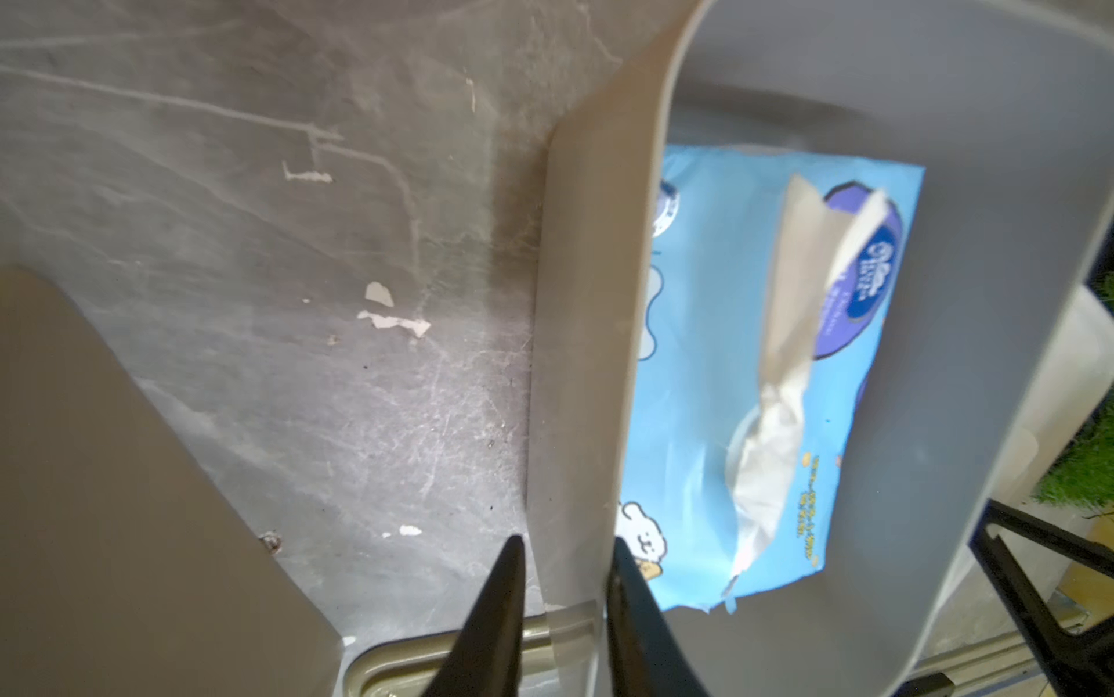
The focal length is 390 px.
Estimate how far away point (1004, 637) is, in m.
0.361
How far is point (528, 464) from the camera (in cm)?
16.8
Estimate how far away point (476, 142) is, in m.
0.130
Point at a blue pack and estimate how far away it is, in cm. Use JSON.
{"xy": [724, 374], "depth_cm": 9.8}
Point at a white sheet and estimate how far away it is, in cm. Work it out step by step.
Location: (783, 362)
Edge pixels: (757, 557), (834, 210)
Apparent size = √((834 - 757)² + (557 - 210)²) = 355 px
Actual size ≈ 9.2 cm
Depth = focal length × actual size / apparent size = 390 × 9.2 / 355 = 10.1 cm
